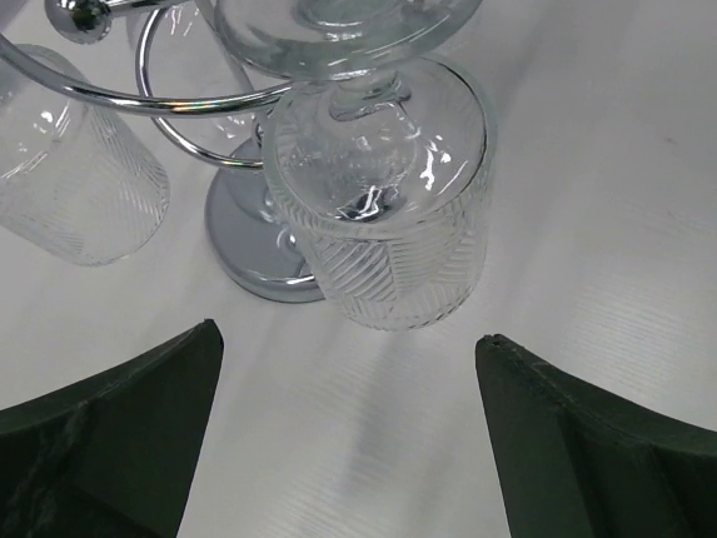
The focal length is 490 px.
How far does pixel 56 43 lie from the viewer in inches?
19.38

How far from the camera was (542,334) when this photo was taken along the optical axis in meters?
0.322

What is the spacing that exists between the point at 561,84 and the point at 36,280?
449 millimetres

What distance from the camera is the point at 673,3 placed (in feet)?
1.342

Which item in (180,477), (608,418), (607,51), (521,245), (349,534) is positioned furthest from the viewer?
(607,51)

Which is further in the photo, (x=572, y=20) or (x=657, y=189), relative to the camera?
(x=572, y=20)

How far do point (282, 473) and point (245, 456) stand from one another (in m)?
0.027

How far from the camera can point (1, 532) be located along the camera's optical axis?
0.208 feet

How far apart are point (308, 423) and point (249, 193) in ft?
0.569

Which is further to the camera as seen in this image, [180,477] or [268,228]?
[268,228]

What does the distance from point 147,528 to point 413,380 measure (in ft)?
0.767

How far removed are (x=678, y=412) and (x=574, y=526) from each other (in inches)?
10.63

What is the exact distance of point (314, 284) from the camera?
34.4cm

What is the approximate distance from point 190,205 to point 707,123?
40.2 cm

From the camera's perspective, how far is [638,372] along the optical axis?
0.305 metres

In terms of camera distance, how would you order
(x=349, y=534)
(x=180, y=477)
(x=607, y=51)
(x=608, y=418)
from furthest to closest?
1. (x=607, y=51)
2. (x=349, y=534)
3. (x=180, y=477)
4. (x=608, y=418)

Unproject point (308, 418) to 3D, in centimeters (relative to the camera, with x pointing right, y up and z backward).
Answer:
(-3.3, -9.9, -32.2)

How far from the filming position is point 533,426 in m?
0.100

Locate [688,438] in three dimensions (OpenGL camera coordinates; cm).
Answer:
(4.8, -2.5, -7.0)

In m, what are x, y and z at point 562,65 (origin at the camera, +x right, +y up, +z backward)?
(0.166, 0.165, -0.400)

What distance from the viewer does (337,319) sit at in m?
0.346

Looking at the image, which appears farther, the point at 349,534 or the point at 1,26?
the point at 1,26

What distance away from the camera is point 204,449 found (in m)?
0.323
